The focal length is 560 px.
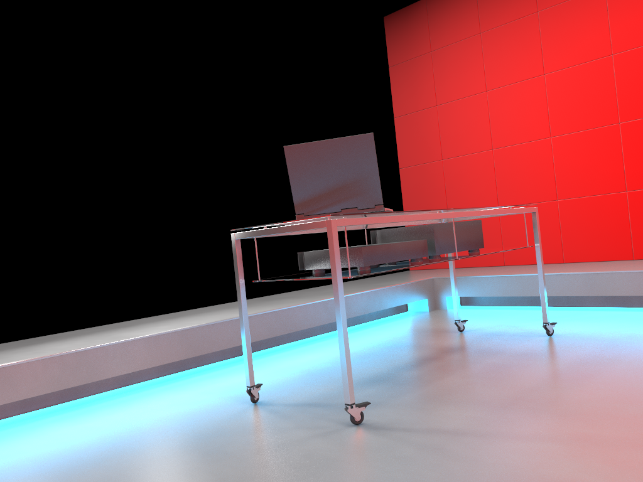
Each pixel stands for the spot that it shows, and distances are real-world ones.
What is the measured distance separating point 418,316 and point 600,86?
2.17m

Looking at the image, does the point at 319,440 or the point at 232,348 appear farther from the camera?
the point at 232,348

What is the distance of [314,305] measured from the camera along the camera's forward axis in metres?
3.40

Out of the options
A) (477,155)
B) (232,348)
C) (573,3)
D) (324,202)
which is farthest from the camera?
(477,155)

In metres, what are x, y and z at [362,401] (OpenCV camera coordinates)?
(0.15, 0.60, 2.07)

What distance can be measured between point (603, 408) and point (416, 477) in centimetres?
74

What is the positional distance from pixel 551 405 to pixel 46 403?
209cm

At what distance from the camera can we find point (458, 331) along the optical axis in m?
3.31

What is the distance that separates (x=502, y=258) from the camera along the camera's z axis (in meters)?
4.76

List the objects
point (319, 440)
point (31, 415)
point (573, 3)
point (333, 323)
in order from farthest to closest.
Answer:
1. point (573, 3)
2. point (333, 323)
3. point (31, 415)
4. point (319, 440)

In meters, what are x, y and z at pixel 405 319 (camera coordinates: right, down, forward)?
(0.61, 0.56, 3.99)

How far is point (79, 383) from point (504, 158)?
12.1 feet

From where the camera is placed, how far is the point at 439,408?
74.6 inches

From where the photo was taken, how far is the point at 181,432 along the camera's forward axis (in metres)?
1.93

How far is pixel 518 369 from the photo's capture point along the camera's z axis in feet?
7.55

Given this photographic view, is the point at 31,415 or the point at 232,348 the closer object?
the point at 31,415

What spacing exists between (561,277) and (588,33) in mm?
1908

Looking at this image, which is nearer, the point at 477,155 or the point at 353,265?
the point at 353,265

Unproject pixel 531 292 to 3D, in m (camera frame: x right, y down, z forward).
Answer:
(1.42, 0.35, 3.77)

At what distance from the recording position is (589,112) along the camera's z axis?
165 inches

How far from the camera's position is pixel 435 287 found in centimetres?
431

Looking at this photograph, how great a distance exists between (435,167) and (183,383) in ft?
10.9

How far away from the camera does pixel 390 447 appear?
159cm
